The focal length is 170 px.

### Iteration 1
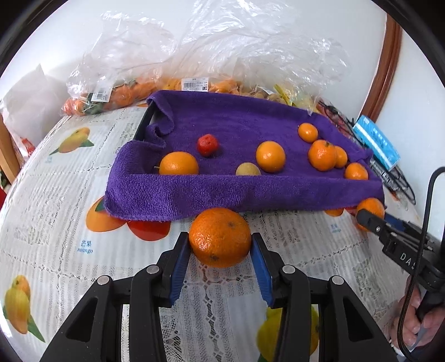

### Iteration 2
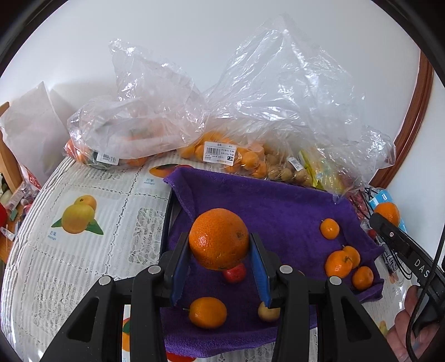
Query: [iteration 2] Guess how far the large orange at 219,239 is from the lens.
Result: 9.8 cm.
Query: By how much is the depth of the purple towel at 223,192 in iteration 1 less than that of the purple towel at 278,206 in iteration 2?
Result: 14.5 cm.
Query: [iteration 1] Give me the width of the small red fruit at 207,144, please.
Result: 2.4 cm.
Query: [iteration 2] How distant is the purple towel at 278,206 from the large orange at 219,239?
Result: 19.7 cm.
